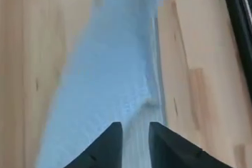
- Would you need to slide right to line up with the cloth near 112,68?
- Nope
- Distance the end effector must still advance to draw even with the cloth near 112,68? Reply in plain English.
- In the pointing direction, the distance still to close between the jaws and the cloth near 112,68 is 19 centimeters.
